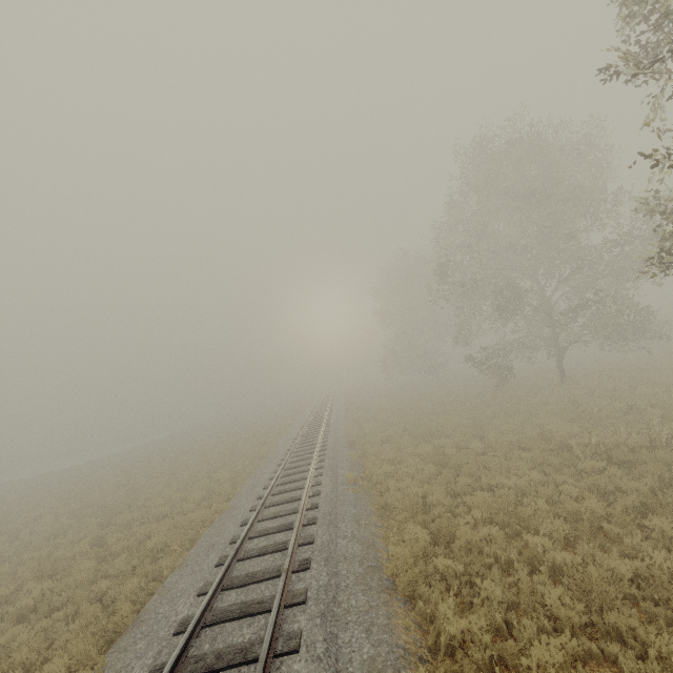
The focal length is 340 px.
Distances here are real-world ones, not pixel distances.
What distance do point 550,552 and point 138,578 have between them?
379 inches

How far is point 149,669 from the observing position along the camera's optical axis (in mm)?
5531

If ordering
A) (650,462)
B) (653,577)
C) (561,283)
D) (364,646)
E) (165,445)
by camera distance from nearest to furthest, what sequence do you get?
(364,646) < (653,577) < (650,462) < (561,283) < (165,445)

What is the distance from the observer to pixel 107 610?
8.45 m

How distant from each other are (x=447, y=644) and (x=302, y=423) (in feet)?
86.9

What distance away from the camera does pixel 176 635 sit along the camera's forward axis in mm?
6180

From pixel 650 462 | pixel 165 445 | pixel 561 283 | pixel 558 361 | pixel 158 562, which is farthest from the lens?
pixel 165 445

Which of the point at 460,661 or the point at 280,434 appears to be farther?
the point at 280,434

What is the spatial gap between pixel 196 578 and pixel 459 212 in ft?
80.8

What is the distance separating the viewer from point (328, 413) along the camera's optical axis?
108 ft

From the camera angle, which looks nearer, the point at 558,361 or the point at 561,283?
the point at 561,283

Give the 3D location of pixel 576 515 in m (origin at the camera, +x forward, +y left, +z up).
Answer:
(7.78, -5.56, -4.15)

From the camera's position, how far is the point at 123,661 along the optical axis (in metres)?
6.05

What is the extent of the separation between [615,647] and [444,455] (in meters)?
9.97

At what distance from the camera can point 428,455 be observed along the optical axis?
14.3 meters

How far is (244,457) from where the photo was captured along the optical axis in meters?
22.3

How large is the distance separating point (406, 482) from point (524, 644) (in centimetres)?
684

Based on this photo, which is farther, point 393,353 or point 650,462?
point 393,353

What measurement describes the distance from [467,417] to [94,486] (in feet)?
87.3

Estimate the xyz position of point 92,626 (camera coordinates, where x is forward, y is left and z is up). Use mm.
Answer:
(7516, 5461, -6470)

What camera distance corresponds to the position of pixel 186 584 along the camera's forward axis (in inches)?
322

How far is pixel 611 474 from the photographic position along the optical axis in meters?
8.95

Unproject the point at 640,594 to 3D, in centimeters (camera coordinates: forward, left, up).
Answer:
(549, -497, -421)
